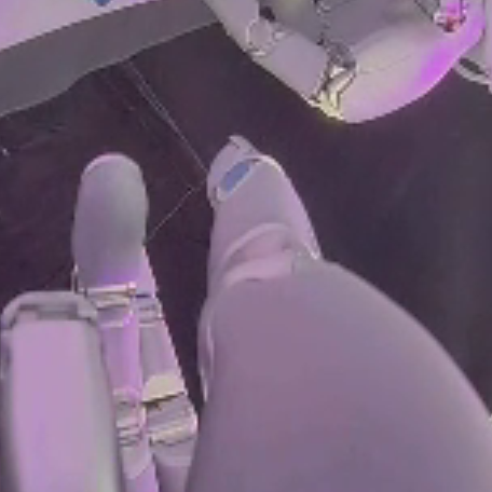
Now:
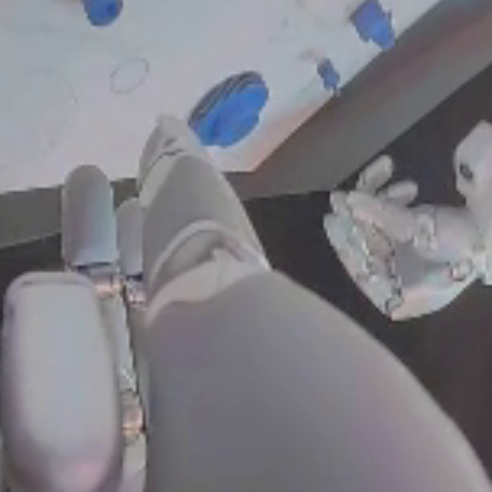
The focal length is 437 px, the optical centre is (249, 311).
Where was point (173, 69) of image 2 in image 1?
out of view
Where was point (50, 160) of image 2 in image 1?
out of view
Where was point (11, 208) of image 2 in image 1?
out of view
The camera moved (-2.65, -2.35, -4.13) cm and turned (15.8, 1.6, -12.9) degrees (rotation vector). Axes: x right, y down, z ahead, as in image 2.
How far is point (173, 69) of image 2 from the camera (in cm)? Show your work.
Same point in image 1: out of view, so can't triangulate
Depth by eye ~ 24.0 cm
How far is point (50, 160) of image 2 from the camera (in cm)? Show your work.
Same point in image 1: out of view, so can't triangulate
Depth by eye ~ 24.3 cm
